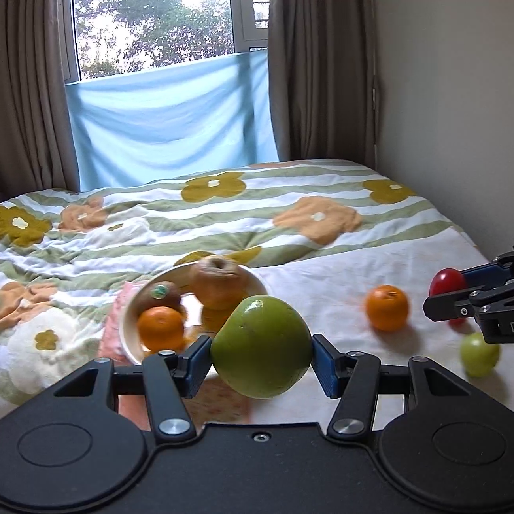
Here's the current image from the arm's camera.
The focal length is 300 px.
Suppose the image is cut in two down the middle and only the right piece is saved. Is the small green fruit at (479, 354) in the saved piece?
yes

Suppose I flip the picture like a mirror. Where does the large green fruit at (262, 346) land relative to the small green fruit at (479, 354): left or right?
right

To push the cream bowl at (127, 312) off the farther of the photo's left and right edges, which side of it do I poke, left or right?
left

Which way does the red fruit at (448, 280) slide in the picture if it's pulled toward the large green fruit at (262, 346), right or left?
left

